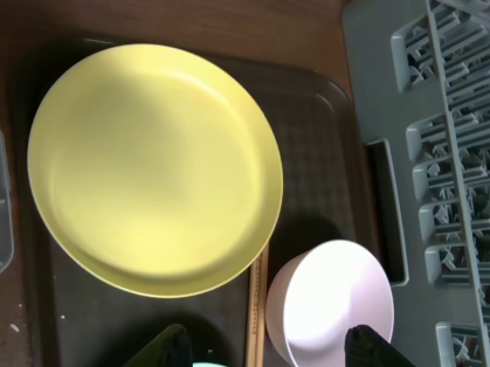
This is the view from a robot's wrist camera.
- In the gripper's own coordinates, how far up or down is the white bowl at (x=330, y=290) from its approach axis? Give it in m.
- 0.149 meters down.
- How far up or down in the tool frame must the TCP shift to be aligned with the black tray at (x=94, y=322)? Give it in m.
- 0.104 meters down.
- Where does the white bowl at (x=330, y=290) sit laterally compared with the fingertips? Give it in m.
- 0.058 meters to the right.
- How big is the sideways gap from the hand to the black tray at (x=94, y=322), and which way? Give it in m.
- 0.114 meters to the left.
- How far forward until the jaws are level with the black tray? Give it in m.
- ~0.122 meters.
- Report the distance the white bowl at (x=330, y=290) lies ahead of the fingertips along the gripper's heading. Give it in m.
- ~0.213 meters.
